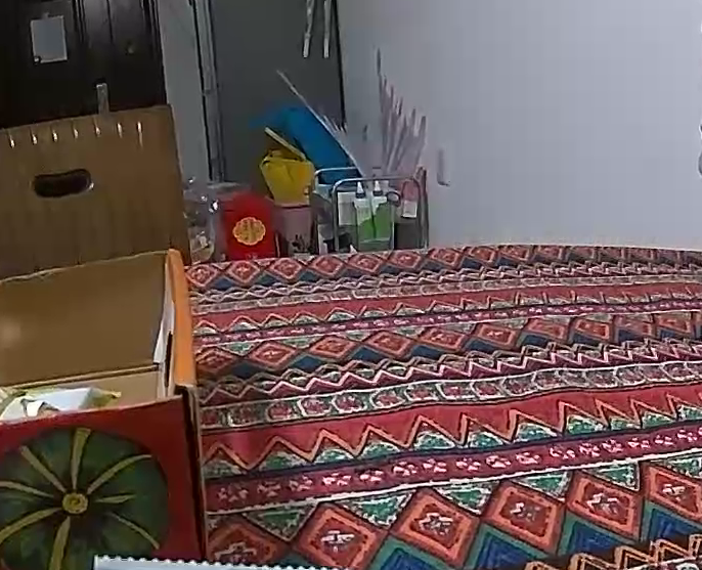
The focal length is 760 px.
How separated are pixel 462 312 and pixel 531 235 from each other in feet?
3.197

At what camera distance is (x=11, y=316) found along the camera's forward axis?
0.404 meters

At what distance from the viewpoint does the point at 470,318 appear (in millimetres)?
523

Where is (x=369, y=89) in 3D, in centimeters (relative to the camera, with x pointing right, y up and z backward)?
(8.1, 69.8, -264.9)

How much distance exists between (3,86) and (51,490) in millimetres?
4880

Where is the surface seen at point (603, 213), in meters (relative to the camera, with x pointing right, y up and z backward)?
(0.403, 0.130, -1.181)

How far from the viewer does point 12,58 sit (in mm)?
4382

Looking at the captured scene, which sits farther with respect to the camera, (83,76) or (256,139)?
(83,76)

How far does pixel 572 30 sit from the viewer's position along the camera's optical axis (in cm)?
120.5

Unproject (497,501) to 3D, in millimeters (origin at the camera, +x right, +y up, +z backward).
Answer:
(58, -81, -282)

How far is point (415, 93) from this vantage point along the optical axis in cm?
211.3

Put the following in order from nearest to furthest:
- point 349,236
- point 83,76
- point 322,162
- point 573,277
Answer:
point 573,277 < point 349,236 < point 322,162 < point 83,76

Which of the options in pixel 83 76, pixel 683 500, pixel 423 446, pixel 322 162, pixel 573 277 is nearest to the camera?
pixel 683 500

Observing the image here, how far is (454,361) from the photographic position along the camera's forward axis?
43.6 cm

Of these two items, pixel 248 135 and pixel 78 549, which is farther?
pixel 248 135

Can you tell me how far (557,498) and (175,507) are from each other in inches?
5.96

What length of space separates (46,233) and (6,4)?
13.016ft

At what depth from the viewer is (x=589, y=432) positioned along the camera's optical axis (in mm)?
342

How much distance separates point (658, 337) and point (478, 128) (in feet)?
4.168

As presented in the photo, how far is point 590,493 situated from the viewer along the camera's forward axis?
28.8cm

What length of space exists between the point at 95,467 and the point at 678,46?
3.144 feet

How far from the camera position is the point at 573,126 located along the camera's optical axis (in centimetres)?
124.8

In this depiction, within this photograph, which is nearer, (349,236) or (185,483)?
(185,483)
